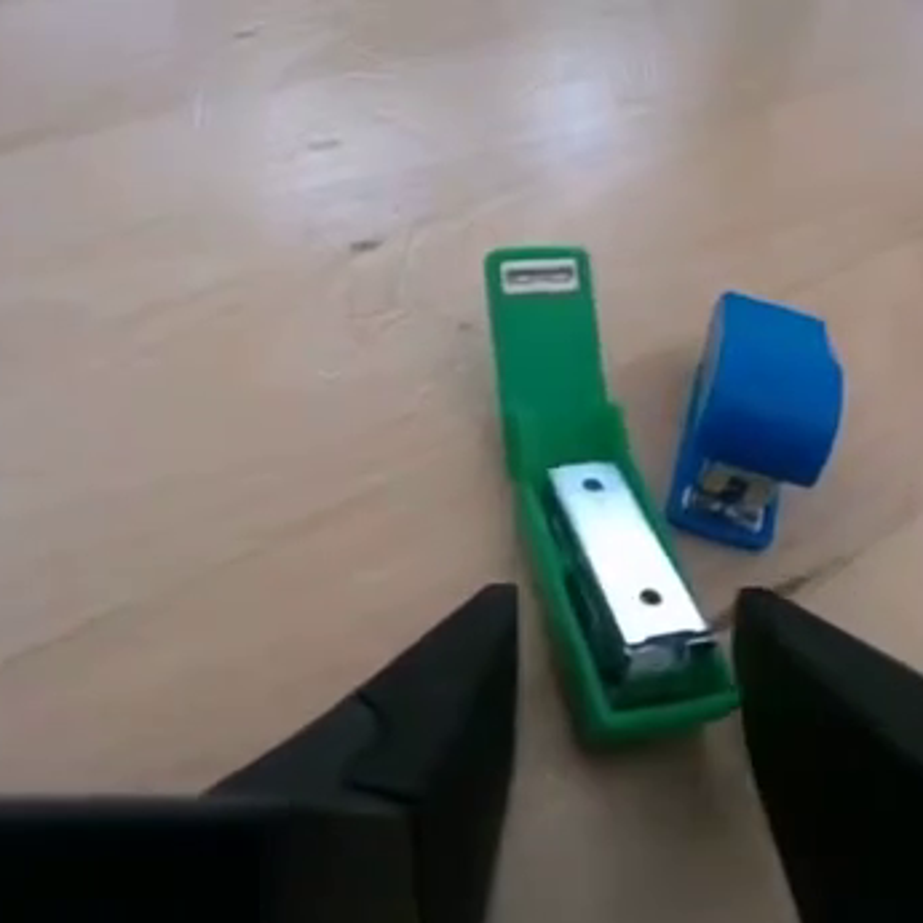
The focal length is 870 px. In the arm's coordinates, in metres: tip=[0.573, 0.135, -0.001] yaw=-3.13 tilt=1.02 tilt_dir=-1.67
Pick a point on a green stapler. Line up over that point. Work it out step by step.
Green stapler: at (600, 547)
Going straight down, the gripper lands at: (638, 630)
Offset right in the picture: about -0.006 m
Offset up in the picture: about 0.007 m
Picture right, in the arm's axes = (cos(yaw), sin(yaw)) = (cos(-3.13), sin(-3.13)) = (-1.000, -0.012)
Picture up, in the arm's axes = (-sin(yaw), cos(yaw)) = (0.012, -1.000)
Move = offset right * picture right + offset up * picture up = -0.006 * (-1.000, -0.012) + 0.007 * (0.012, -1.000) = (0.006, -0.007) m
Goal = tip + move = (0.573, 0.135) + (0.006, -0.007) = (0.579, 0.128) m
Length of the move = sqrt(0.006^2 + (-0.007)^2) = 0.009 m
Lined up before moving (within 0.02 m)? 0.009 < 0.02, so yes
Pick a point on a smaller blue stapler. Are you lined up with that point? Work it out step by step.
Smaller blue stapler: at (755, 426)
Going straight down, the gripper lands at: (638, 630)
Offset right in the picture: about 0.013 m
Offset up in the picture: about 0.023 m
Picture right, in the arm's axes = (cos(yaw), sin(yaw)) = (cos(-3.13), sin(-3.13)) = (-1.000, -0.012)
Picture up, in the arm's axes = (-sin(yaw), cos(yaw)) = (0.012, -1.000)
Move = offset right * picture right + offset up * picture up = 0.013 * (-1.000, -0.012) + 0.023 * (0.012, -1.000) = (-0.013, -0.023) m
Goal = tip + move = (0.573, 0.135) + (-0.013, -0.023) = (0.560, 0.112) m
Length of the move = sqrt((-0.013)^2 + (-0.023)^2) = 0.026 m
Lined up (within 0.02 m)? 0.026 >= 0.02, so no
